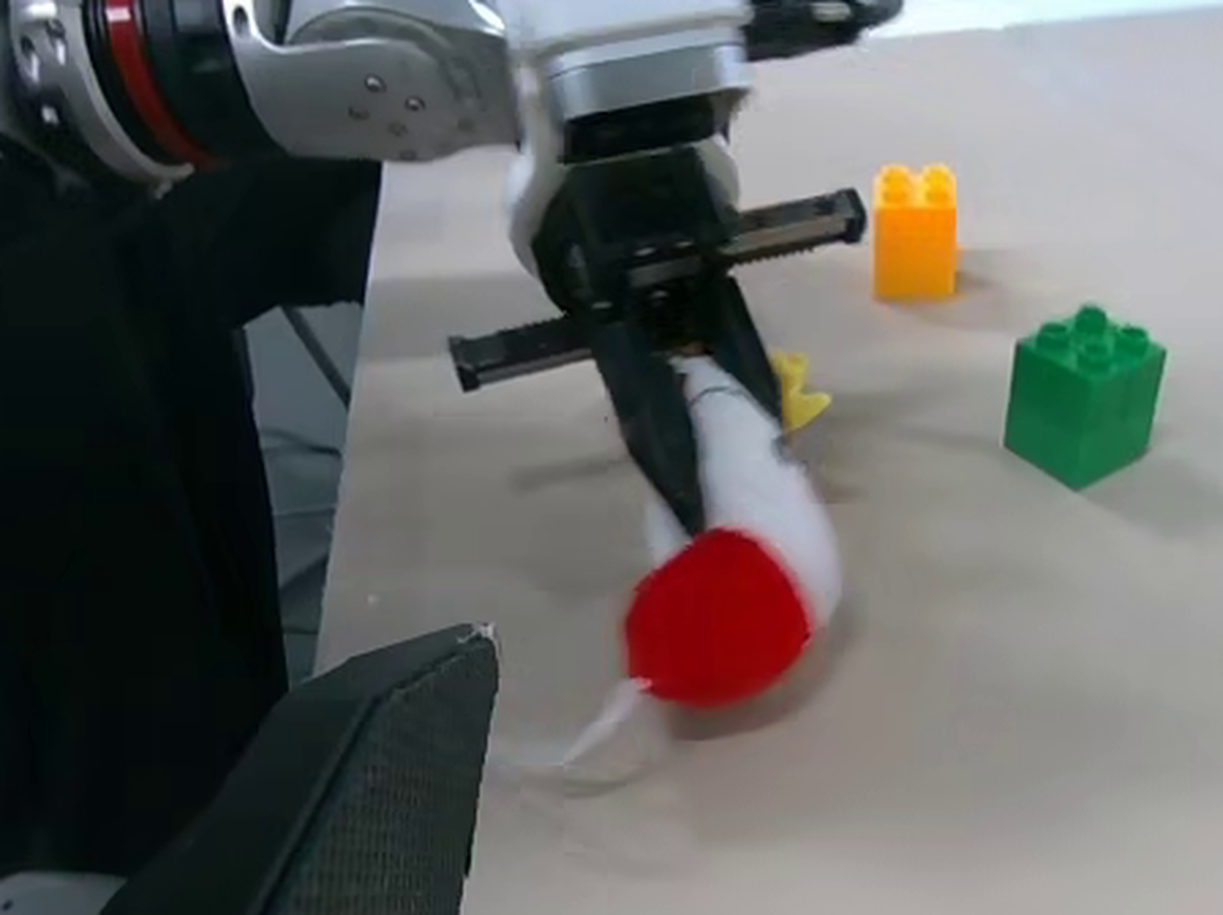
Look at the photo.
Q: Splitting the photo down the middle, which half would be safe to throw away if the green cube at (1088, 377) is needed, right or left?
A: Left.
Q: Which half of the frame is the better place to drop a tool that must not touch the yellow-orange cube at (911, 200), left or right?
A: Left.
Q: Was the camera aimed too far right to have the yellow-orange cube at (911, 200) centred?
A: No.
